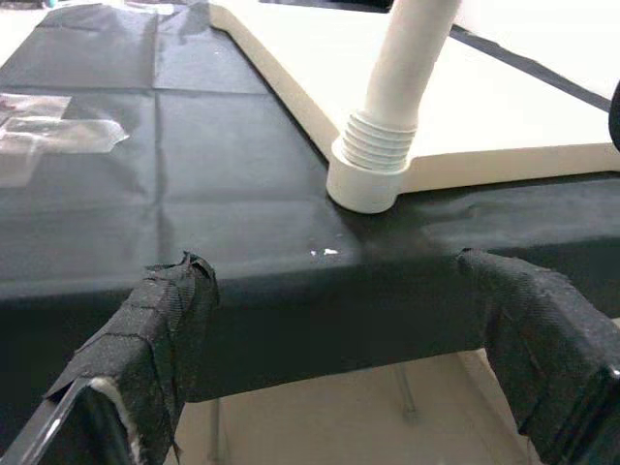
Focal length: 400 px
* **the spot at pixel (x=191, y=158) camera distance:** 320 mm
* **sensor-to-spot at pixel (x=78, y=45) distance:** 487 mm
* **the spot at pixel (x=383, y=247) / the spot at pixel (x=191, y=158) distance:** 170 mm
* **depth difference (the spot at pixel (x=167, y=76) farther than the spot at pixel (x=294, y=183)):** 135 mm
